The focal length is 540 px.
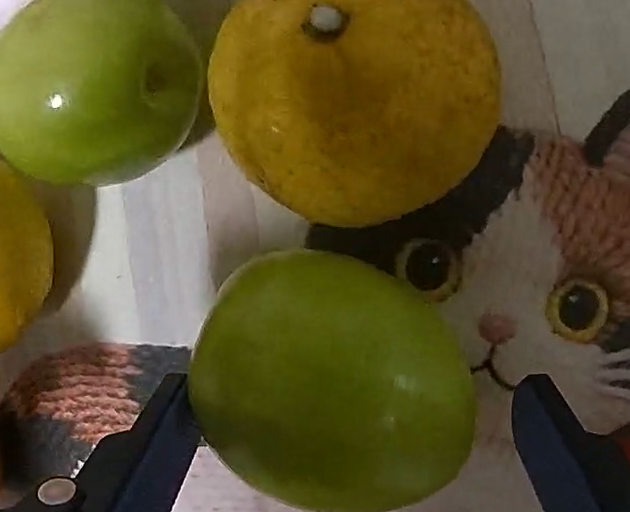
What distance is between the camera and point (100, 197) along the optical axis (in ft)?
0.533

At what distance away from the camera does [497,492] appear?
129 mm

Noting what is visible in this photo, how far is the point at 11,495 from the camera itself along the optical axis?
0.188 metres

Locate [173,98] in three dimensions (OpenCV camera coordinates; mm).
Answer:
(-33, -36, 120)

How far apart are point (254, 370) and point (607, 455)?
6.4cm

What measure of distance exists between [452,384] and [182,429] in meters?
0.054

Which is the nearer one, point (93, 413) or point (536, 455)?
point (536, 455)

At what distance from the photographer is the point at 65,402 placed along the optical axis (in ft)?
0.566

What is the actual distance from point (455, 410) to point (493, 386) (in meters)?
0.037

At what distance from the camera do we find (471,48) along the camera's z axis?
8.8 cm

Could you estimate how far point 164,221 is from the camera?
15.5cm

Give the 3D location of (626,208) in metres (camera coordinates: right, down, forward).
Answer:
(0.075, -0.011, 0.116)

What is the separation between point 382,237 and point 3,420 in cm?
16.6

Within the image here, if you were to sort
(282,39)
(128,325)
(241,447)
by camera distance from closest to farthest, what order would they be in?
(282,39)
(241,447)
(128,325)

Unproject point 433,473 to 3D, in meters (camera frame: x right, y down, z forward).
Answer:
(0.022, 0.042, 0.097)

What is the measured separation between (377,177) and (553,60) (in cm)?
6.6

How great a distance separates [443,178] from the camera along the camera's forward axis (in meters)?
0.097

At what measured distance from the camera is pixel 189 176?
0.498 ft

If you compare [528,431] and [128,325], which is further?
[128,325]

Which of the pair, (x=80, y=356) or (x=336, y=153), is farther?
(x=80, y=356)

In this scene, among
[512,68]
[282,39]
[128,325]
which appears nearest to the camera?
[282,39]

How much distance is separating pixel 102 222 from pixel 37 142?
0.176 feet

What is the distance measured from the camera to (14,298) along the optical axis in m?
0.136
